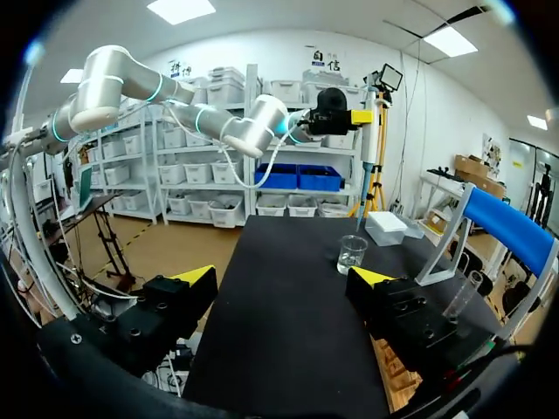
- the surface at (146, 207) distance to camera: 220cm
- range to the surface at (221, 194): 217cm
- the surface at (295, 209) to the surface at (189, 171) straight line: 123cm
